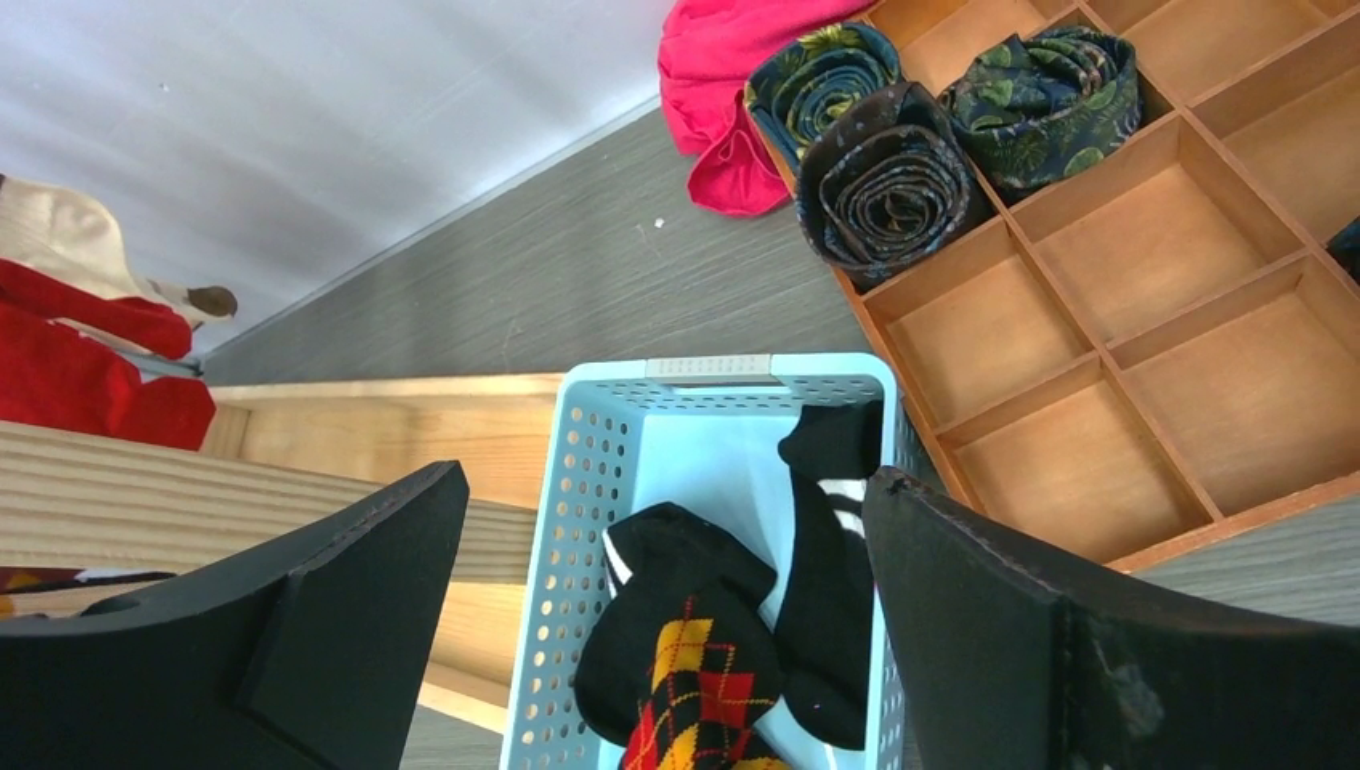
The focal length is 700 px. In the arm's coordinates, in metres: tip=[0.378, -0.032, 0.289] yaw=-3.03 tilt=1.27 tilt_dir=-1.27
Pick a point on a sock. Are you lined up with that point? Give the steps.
Sock: at (828, 449)
Where the gripper would land if lowered vertically: (933, 572)
Gap right in the picture ≈ -0.033 m
Gap up in the picture ≈ 0.059 m
Picture right, in the arm's axes = (cos(yaw), sin(yaw)) = (cos(-3.03), sin(-3.03)) = (-0.994, -0.111)
Picture up, in the arm's axes = (-sin(yaw), cos(yaw)) = (0.111, -0.994)
Move = gap right · picture right + gap up · picture up = -0.033 · (-0.994, -0.111) + 0.059 · (0.111, -0.994) = (0.039, -0.055) m
Goal = tip + move = (0.378, -0.032) + (0.039, -0.055) = (0.417, -0.087) m
Length of the move = √(0.039² + (-0.055)²) = 0.067 m
Lined up (within 0.02 m)? 0.067 ≥ 0.02, so no
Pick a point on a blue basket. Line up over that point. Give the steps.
Blue basket: at (672, 425)
Where the gripper would land if lowered vertically: (933, 572)
Gap right in the picture ≈ -0.160 m
Gap up in the picture ≈ 0.107 m
Picture right, in the arm's axes = (cos(yaw), sin(yaw)) = (cos(-3.03), sin(-3.03)) = (-0.994, -0.111)
Picture up, in the arm's axes = (-sin(yaw), cos(yaw)) = (0.111, -0.994)
Move = gap right · picture right + gap up · picture up = -0.160 · (-0.994, -0.111) + 0.107 · (0.111, -0.994) = (0.171, -0.089) m
Goal = tip + move = (0.378, -0.032) + (0.171, -0.089) = (0.549, -0.121) m
Length of the move = √(0.171² + (-0.089)²) = 0.193 m
Lined up before moving (within 0.02 m)? 0.193 ≥ 0.02, so no
